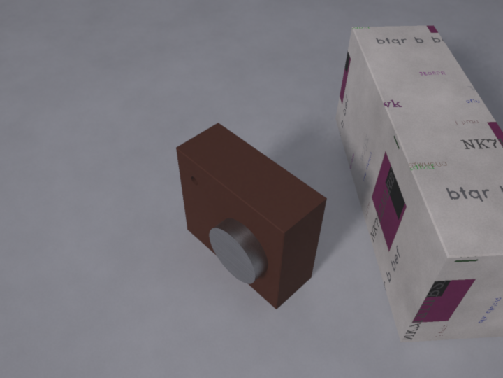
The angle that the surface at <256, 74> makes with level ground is 0 deg.
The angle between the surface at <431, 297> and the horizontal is 90 deg.
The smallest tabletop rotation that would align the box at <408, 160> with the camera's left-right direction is 86 deg.
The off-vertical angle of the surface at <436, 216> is 89 deg.
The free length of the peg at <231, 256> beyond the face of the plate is 1.1 centimeters.
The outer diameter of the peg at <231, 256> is 4.0 centimeters.
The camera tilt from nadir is 43 deg.
